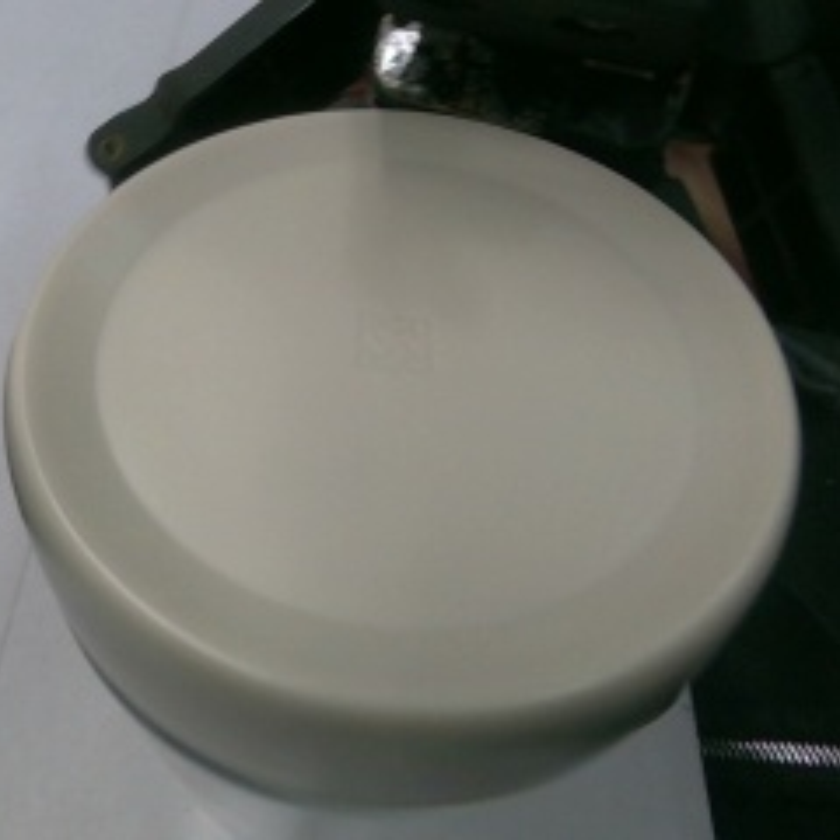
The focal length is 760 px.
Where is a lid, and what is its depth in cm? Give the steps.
Location: (404, 425)
Endpoints: (12, 413), (792, 413)
Size in pixels = 792 - 12 = 780 px
Real size ≈ 7.6 cm
Depth = focal length · real size / size in pixels = 760 · 7.6 / 780 = 7.4 cm
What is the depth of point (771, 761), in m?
0.21
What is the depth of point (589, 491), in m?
0.07
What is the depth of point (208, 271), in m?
0.08
